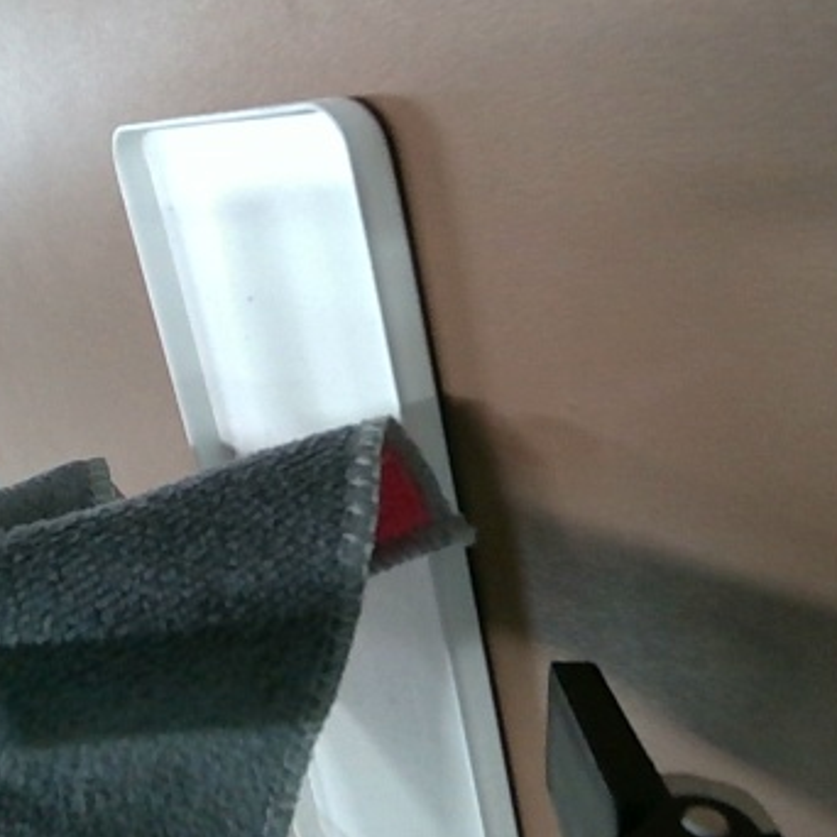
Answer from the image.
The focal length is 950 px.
aligned with the white tray at pixel (265,216) within 3.5 cm? Answer: No.
Needed: the hand-frame displacement taking the fingertips to the cloth at pixel (162,632). Use cm. Roughly is fine. Answer: To get to the cloth at pixel (162,632): 1 cm left, 2 cm up and 2 cm back.
With 10 cm more along my pointing direction, would I still be short of the white tray at pixel (265,216)? Answer: No.
